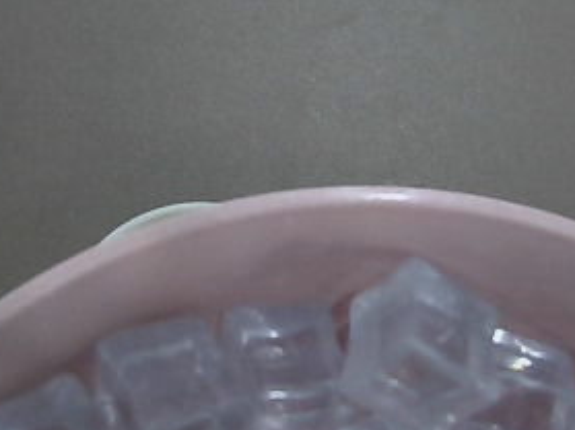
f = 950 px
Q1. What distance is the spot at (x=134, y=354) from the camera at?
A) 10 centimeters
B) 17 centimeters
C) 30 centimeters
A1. B

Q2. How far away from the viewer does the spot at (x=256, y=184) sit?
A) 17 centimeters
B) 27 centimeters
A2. B

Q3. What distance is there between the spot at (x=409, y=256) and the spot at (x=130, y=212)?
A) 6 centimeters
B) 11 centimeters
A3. B

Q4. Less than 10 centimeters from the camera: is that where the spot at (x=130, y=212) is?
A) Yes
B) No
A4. B

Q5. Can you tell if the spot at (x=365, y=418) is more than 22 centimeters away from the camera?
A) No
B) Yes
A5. A

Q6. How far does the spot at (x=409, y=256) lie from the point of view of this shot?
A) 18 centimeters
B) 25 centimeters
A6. A

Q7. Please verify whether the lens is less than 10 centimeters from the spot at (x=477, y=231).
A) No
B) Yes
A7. A

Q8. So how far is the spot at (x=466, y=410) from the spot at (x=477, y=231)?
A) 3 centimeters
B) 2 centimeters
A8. A

